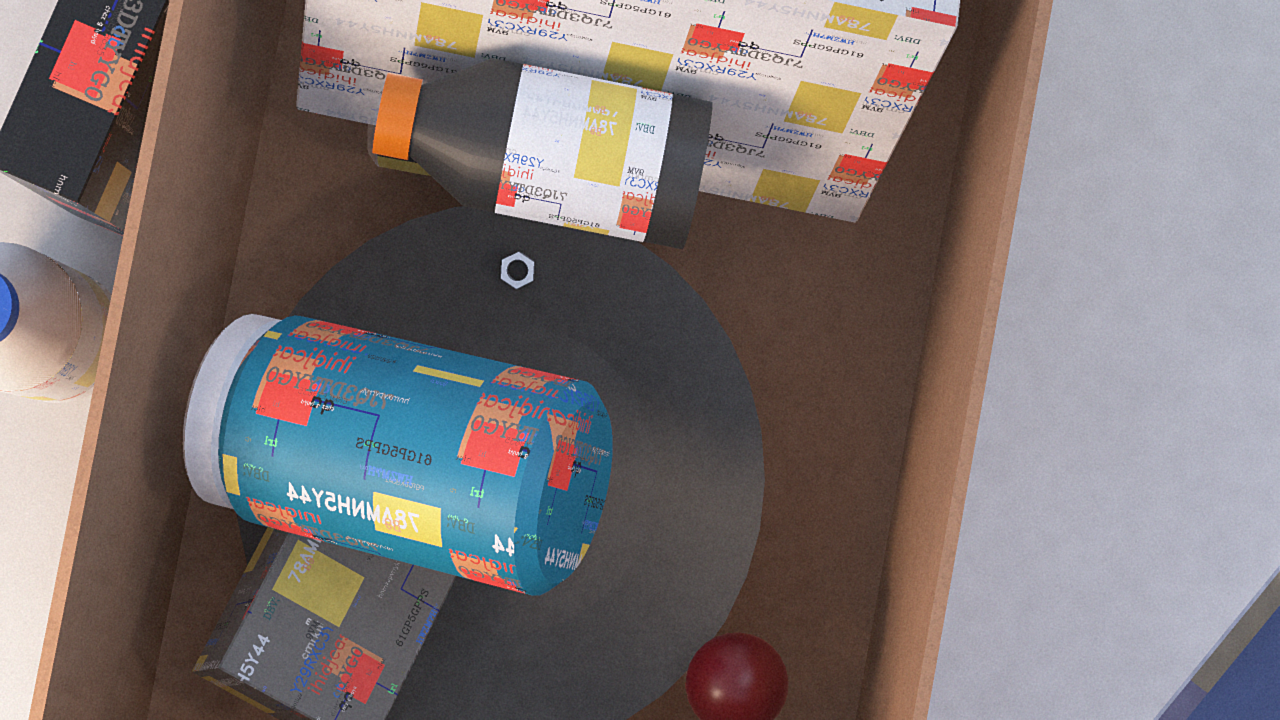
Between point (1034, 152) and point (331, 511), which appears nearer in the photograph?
point (331, 511)

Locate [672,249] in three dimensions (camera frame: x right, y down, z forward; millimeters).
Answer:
(14, -47, 1171)

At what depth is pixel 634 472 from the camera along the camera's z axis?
110.9cm

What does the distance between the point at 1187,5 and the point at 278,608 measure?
1.514 ft

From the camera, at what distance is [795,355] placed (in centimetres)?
116.8

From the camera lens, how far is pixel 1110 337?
117.2 centimetres

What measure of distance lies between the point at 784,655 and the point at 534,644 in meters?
0.114

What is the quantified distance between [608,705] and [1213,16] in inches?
15.40

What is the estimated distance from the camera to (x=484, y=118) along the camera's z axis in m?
0.993

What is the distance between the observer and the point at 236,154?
112.3 cm

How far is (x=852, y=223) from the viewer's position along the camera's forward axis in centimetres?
117.2

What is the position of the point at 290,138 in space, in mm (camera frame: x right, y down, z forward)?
(-148, -94, 1174)

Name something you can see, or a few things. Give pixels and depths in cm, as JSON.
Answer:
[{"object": "bottle", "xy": [553, 147], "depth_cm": 99.5}, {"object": "ball", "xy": [737, 679], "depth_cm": 105.3}]

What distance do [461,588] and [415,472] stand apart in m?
0.156

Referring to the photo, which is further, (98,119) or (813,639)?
(813,639)

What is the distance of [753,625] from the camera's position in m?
1.161

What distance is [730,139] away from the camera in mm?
1055

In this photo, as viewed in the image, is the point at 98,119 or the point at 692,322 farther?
the point at 692,322
